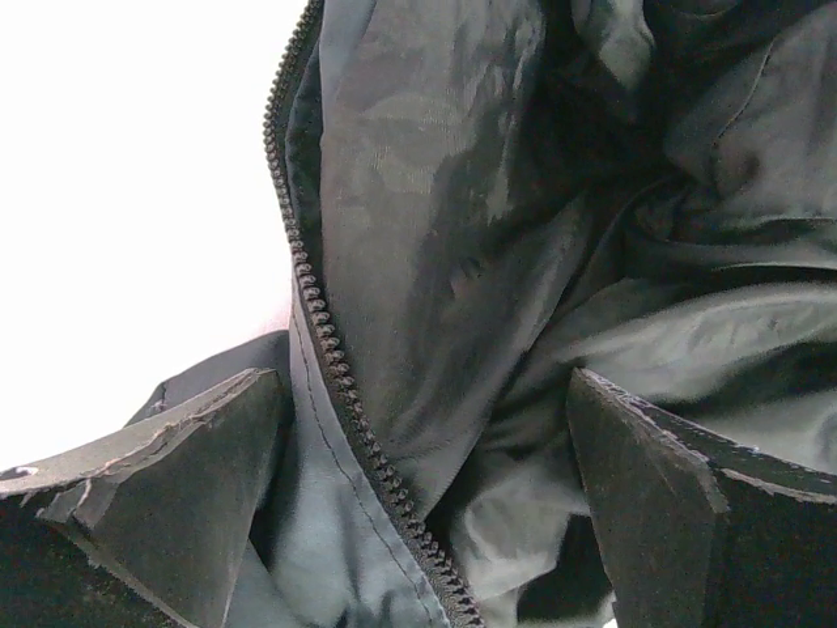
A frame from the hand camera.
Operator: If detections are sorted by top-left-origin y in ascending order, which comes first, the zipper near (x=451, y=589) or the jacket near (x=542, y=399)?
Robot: the jacket
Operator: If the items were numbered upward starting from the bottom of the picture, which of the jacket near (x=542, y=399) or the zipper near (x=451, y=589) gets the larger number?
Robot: the jacket
